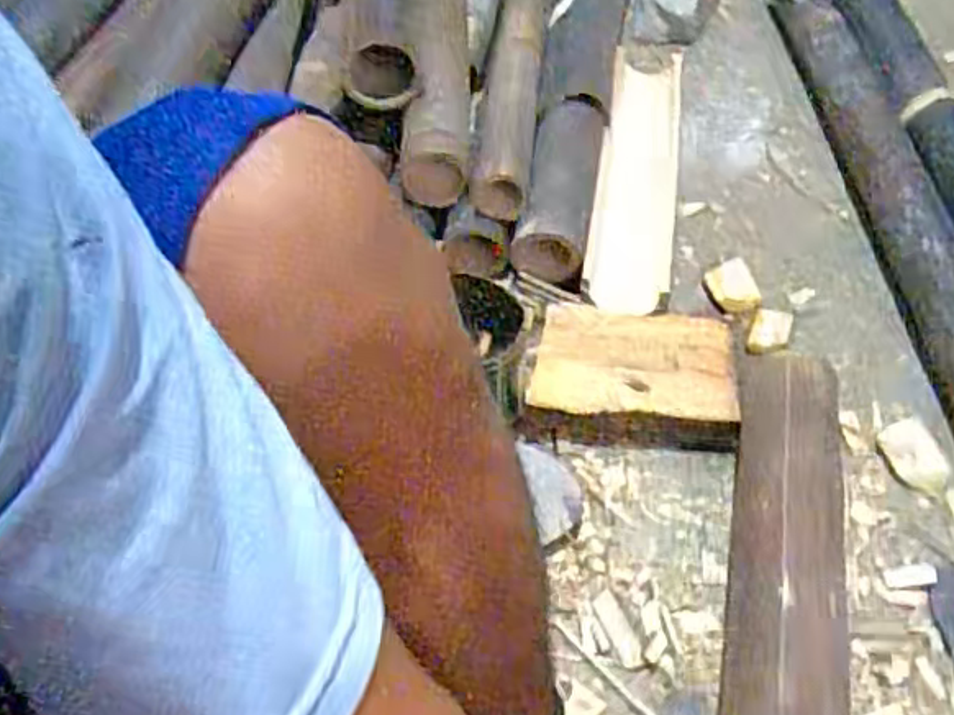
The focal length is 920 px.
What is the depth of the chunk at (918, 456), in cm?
72.6
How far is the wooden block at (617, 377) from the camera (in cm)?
78.0
